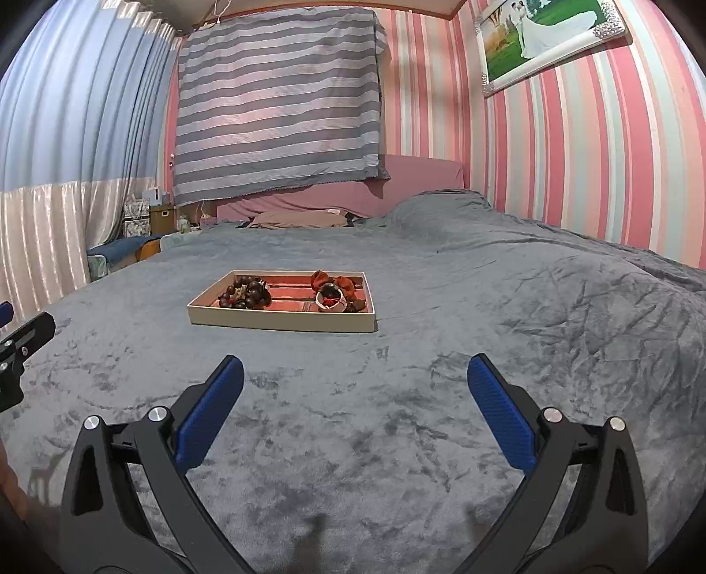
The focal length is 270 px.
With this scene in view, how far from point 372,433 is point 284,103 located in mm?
2215

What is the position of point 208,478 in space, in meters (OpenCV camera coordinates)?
(-0.122, 0.168, 0.162)

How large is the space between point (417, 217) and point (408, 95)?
4.239ft

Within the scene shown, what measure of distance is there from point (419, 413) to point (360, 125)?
2.03 m

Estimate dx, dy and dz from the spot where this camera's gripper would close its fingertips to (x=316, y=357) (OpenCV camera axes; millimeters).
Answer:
(-52, 69, 235)

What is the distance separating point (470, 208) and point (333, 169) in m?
1.03

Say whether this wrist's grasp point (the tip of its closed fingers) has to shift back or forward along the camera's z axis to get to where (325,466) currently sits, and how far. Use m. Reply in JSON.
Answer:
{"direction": "forward", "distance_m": 0.067}

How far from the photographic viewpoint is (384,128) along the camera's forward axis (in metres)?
1.98

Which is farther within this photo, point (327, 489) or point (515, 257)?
point (515, 257)

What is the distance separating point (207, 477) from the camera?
16.2 cm

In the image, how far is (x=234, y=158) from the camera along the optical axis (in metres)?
1.84

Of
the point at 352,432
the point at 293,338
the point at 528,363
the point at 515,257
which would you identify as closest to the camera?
the point at 352,432

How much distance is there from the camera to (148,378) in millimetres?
266

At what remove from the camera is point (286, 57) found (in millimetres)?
1605

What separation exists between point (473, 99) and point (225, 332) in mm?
2308

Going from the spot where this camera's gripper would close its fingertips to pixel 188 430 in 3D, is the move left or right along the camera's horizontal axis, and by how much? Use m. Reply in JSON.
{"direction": "left", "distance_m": 0.050}

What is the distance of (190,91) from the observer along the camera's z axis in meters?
1.62

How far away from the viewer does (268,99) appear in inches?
67.91

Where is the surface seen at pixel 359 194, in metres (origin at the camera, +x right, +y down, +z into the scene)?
(0.050, -0.655, 2.004)

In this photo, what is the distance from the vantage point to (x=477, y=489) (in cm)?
16.1

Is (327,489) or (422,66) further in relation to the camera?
(422,66)

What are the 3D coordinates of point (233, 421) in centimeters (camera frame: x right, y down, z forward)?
(-12.2, 14.4, 23.2)

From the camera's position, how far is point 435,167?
2.01 meters

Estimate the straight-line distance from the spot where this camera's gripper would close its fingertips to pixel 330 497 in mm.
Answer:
139

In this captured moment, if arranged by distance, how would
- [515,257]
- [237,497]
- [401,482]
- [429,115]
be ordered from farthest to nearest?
[429,115]
[515,257]
[401,482]
[237,497]

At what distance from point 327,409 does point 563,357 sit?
343 millimetres

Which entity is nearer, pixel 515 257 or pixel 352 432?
pixel 352 432
